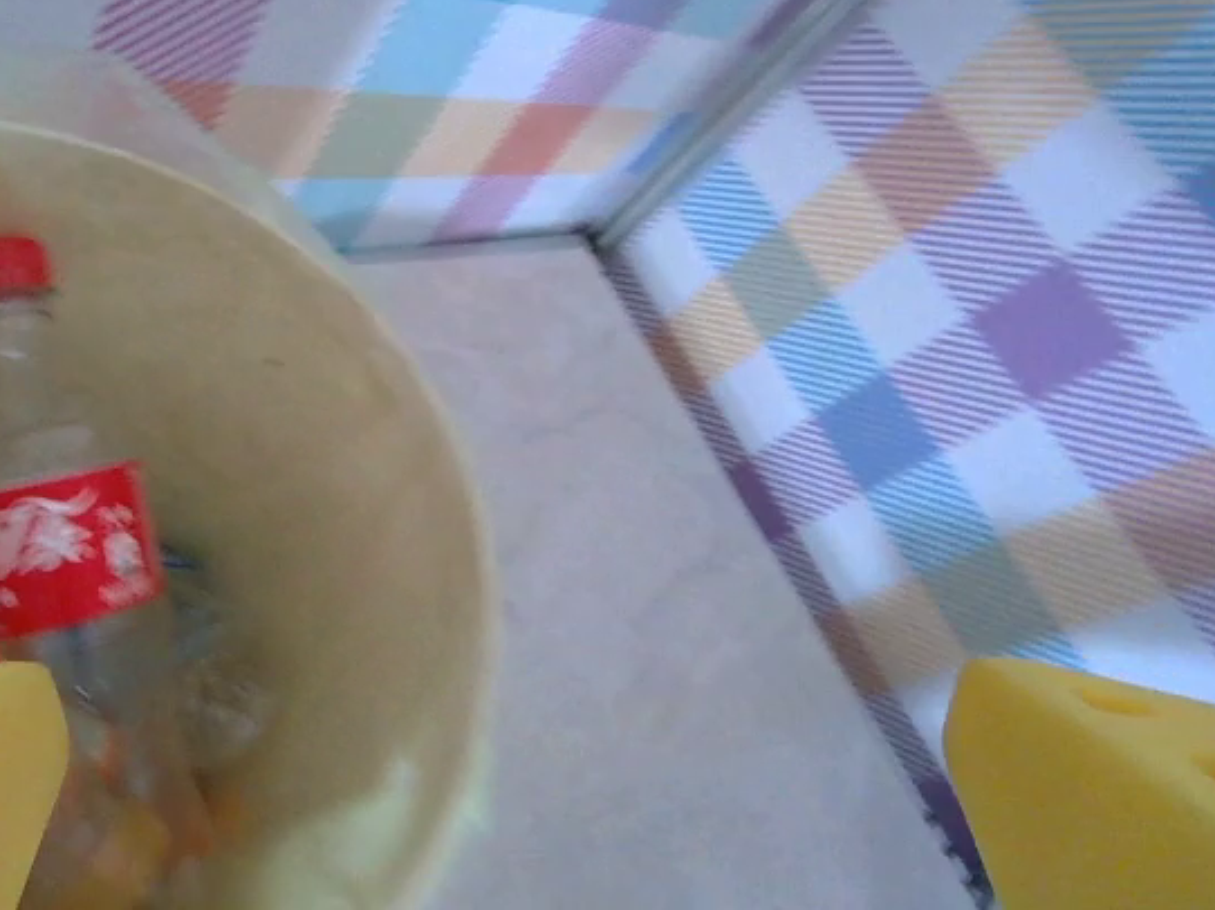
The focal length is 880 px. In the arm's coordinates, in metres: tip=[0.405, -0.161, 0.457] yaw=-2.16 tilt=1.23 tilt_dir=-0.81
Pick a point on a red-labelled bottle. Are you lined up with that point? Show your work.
Red-labelled bottle: at (57, 572)
Going straight down, the gripper lands: below the image
Error right in the image ≈ -0.035 m
Error up in the image ≈ 0.094 m
Image right, in the arm's axes = (cos(yaw), sin(yaw)) = (cos(-2.16), sin(-2.16)) = (-0.556, -0.831)
Image up, in the arm's axes = (-sin(yaw), cos(yaw)) = (0.831, -0.556)
Move = error right × image right + error up × image up = -0.035 × (-0.556, -0.831) + 0.094 × (0.831, -0.556) = (0.098, -0.023) m
Goal = tip + move = (0.405, -0.161) + (0.098, -0.023) = (0.503, -0.184) m
Distance to move = √(0.098² + (-0.023)²) = 0.101 m
Lined up (within 0.02 m)? 0.101 ≥ 0.02, so no
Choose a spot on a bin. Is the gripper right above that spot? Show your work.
Bin: at (288, 433)
Going straight down, the gripper lands: below the image
Error right in the image ≈ 0.029 m
Error up in the image ≈ 0.177 m
Image right, in the arm's axes = (cos(yaw), sin(yaw)) = (cos(-2.16), sin(-2.16)) = (-0.556, -0.831)
Image up, in the arm's axes = (-sin(yaw), cos(yaw)) = (0.831, -0.556)
Move = error right × image right + error up × image up = 0.029 × (-0.556, -0.831) + 0.177 × (0.831, -0.556) = (0.131, -0.123) m
Goal = tip + move = (0.405, -0.161) + (0.131, -0.123) = (0.536, -0.284) m
Distance to move = √(0.131² + (-0.123)²) = 0.180 m
Lined up (within 0.02 m)? 0.180 ≥ 0.02, so no
